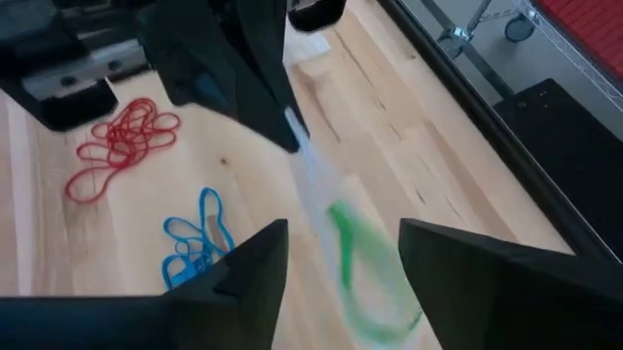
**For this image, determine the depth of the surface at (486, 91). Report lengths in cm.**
141.2 centimetres

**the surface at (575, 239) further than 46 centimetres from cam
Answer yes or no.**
no

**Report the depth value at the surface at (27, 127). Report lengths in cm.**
36.8 centimetres

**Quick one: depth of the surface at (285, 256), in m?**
0.097 metres

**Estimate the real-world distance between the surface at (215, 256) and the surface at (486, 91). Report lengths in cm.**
147.5 centimetres

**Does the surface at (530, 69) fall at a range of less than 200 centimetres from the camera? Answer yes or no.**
yes

